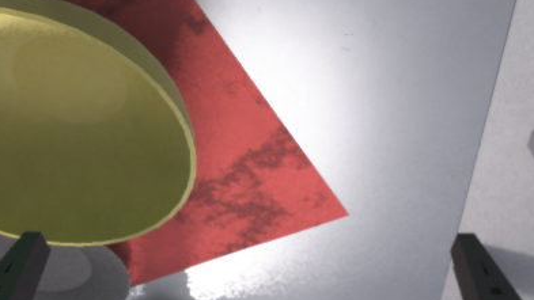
| the bowl located at (x=26, y=118) distance from viewpoint (metres) | 0.32 |
| finger-to-plate located at (x=61, y=285) gap (metres) | 0.41 |
| pixel (x=136, y=239) or pixel (x=343, y=80) closer to end-of-arm tool | pixel (x=343, y=80) |
| the bowl located at (x=26, y=118) left-right relation to gripper | left |
